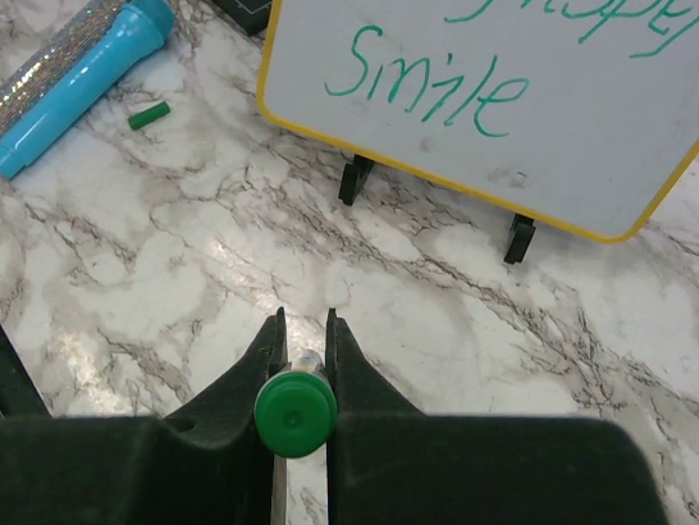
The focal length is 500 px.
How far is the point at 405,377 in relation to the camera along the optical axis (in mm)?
376

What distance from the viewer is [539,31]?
315 millimetres

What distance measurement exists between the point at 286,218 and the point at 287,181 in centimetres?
3.9

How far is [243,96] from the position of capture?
495mm

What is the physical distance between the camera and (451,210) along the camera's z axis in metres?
0.437

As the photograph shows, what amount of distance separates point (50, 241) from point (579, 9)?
44.0 centimetres

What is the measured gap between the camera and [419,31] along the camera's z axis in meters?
0.328

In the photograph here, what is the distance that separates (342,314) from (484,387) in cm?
11.9

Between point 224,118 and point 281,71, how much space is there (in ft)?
0.481

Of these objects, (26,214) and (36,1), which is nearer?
(26,214)

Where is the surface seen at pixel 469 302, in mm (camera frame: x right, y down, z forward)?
(94, 32, 401)

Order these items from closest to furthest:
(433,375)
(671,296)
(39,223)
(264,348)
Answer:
(264,348) → (433,375) → (671,296) → (39,223)

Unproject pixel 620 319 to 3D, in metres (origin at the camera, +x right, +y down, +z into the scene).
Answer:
(0.209, 0.044, 0.394)

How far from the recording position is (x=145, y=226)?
43.3cm

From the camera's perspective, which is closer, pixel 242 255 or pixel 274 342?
pixel 274 342

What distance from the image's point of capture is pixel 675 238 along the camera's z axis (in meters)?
0.424

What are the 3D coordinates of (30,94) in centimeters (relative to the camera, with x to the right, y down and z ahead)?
(-30.2, -15.9, 46.0)

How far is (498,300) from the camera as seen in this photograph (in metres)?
0.401

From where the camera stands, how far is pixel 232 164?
460 millimetres

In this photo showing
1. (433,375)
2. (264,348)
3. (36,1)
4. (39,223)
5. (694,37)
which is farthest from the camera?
(36,1)

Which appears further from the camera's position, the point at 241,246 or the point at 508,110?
the point at 241,246

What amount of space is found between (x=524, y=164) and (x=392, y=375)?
0.592ft

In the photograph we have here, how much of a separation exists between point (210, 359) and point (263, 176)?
0.561ft
